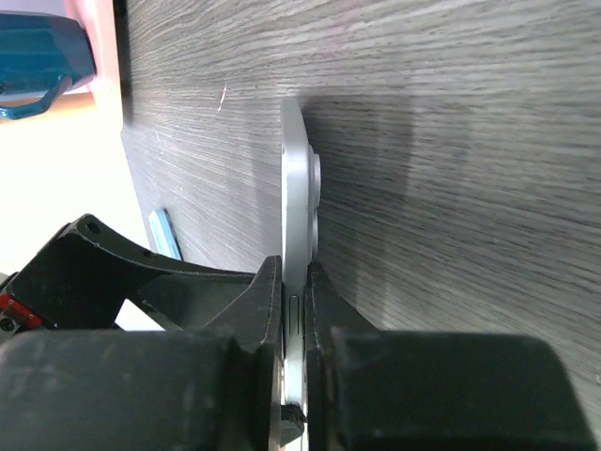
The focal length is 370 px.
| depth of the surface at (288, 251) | 10.6 cm. |
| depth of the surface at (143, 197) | 56.0 cm. |
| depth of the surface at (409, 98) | 11.2 cm. |
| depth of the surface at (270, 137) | 18.9 cm. |
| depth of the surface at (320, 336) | 7.4 cm. |
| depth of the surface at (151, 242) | 62.0 cm. |
